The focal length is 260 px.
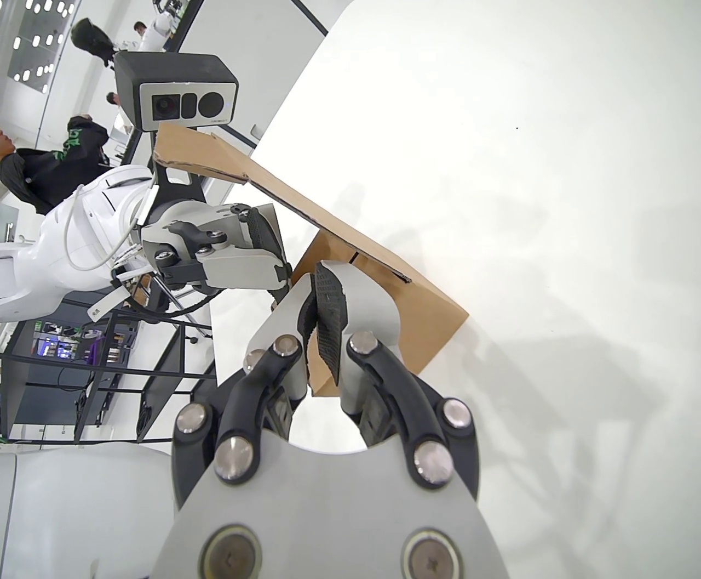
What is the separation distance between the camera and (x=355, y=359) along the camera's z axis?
78 millimetres

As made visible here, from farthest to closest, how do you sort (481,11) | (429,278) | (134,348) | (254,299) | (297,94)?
1. (134,348)
2. (297,94)
3. (254,299)
4. (481,11)
5. (429,278)

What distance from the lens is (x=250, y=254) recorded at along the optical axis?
5.60 inches

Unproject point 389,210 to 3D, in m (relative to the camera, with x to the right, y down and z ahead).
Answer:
(0.047, -0.067, 0.248)

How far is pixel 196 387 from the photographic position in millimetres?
1836

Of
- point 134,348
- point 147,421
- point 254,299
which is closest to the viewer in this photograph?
point 254,299

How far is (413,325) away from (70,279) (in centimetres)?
34.8

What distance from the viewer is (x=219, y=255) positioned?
14.8 cm

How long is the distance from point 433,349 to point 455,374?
0.067 ft

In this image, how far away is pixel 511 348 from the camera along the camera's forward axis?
0.487 feet

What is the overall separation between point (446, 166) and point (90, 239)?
1.122 feet

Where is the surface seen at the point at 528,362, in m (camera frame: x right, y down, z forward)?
(0.106, 0.045, 0.140)

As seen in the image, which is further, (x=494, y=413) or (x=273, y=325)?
(x=494, y=413)

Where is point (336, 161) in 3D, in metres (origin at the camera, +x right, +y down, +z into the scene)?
(-0.004, -0.153, 0.335)

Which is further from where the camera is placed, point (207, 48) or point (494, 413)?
point (207, 48)

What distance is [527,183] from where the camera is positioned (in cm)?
16.6

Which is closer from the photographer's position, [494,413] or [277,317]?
[277,317]

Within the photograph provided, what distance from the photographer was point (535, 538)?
11.5 cm

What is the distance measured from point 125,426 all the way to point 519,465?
4.120 m

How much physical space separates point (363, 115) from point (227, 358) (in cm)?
37.9

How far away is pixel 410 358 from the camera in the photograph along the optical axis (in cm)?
17.0

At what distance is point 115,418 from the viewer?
3.299 meters

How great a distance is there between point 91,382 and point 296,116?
5.103 feet
